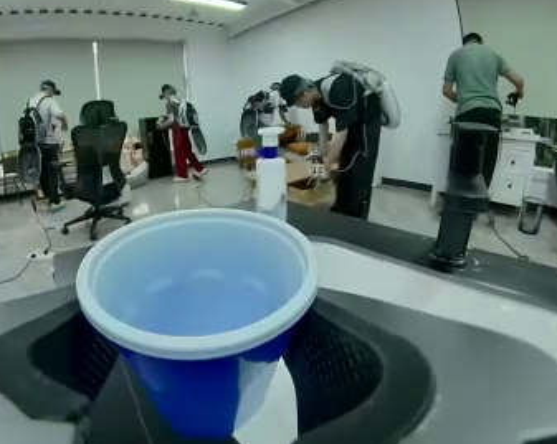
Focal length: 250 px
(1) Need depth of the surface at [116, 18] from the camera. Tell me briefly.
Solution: Estimated at 8.7 ft.
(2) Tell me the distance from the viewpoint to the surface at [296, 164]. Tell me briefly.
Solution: Estimated at 8.3 ft.
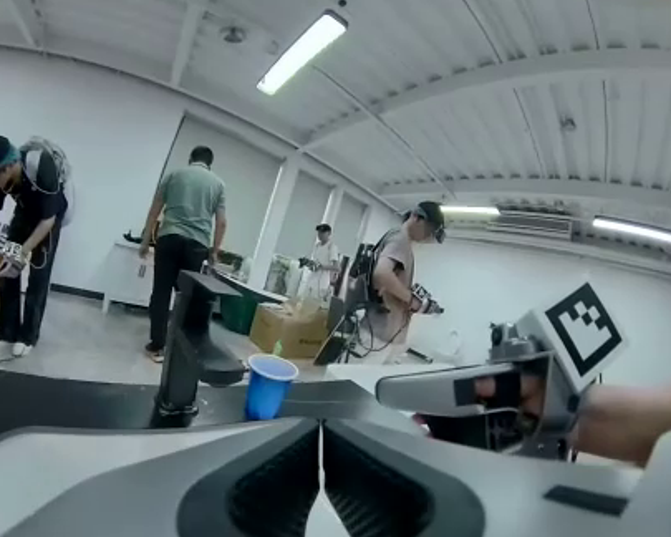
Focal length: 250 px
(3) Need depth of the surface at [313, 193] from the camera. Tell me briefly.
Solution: Estimated at 13.9 ft.
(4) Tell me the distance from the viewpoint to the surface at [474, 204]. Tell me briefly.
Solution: Estimated at 12.5 ft.
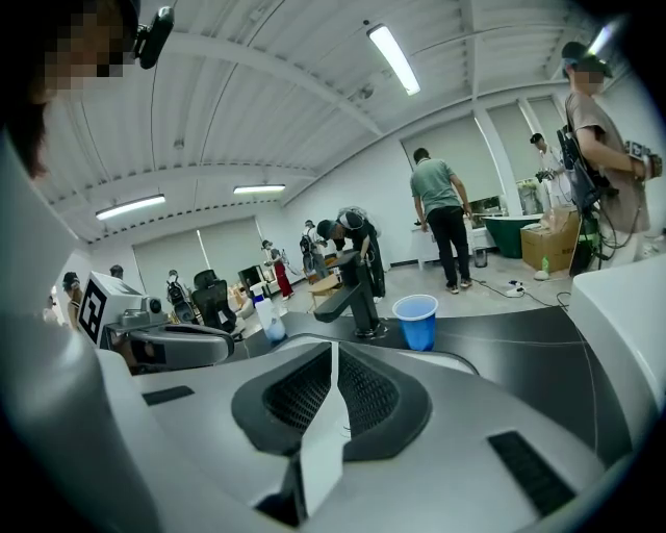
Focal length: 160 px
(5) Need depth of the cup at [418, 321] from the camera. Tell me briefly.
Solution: Estimated at 0.7 ft.
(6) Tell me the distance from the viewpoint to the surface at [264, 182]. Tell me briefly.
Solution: Estimated at 11.3 ft.
